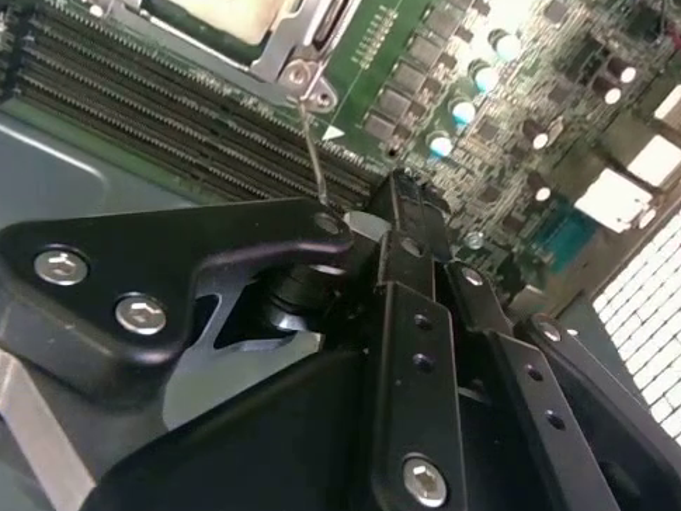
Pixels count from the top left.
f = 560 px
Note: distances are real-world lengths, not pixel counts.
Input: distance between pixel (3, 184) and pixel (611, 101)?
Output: about 21.8 cm
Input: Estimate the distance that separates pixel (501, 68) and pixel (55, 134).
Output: about 16.6 cm
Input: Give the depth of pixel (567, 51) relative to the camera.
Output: about 18.7 cm
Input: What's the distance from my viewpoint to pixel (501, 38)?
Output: about 17.9 cm
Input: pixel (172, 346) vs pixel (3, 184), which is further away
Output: pixel (3, 184)
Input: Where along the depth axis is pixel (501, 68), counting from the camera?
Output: about 19.1 cm
